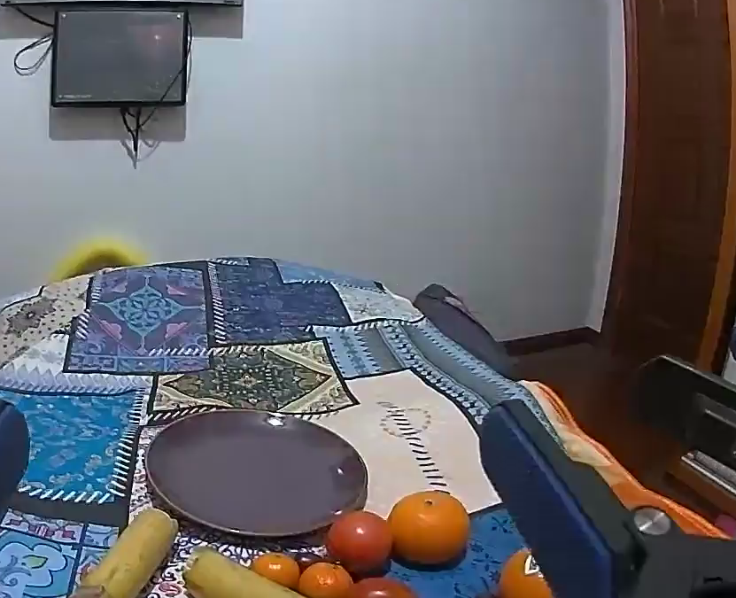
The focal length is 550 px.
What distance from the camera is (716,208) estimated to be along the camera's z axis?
179.6 cm

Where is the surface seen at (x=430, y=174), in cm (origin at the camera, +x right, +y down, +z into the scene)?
(23.5, -44.3, 192.5)

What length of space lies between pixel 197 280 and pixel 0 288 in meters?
0.98

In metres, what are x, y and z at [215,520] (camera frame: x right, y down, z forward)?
(-0.113, 0.178, 0.394)

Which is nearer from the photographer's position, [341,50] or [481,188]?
[341,50]

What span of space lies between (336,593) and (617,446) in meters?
1.64

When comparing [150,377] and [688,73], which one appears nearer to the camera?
[150,377]

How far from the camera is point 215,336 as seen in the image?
0.77 meters

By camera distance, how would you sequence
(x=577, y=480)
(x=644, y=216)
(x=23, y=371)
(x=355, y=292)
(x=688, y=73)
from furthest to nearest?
1. (x=644, y=216)
2. (x=688, y=73)
3. (x=355, y=292)
4. (x=23, y=371)
5. (x=577, y=480)

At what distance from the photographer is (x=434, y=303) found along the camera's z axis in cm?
196.7

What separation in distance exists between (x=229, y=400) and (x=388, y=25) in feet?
4.99

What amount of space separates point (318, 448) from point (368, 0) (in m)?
1.60

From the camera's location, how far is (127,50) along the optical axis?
1.30 meters

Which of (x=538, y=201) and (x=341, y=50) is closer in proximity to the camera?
(x=341, y=50)

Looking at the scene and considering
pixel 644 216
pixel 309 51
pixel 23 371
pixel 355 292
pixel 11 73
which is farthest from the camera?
pixel 644 216

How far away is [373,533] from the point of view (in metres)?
0.37

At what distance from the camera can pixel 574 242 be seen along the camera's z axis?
2.35m

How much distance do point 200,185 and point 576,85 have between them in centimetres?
163.4

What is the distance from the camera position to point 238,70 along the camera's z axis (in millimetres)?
1533

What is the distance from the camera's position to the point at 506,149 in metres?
2.04

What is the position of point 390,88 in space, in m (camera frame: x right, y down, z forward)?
(0.094, -0.711, 1.763)

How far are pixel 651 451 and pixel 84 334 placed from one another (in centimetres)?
172.6

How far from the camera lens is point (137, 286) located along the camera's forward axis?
814 mm
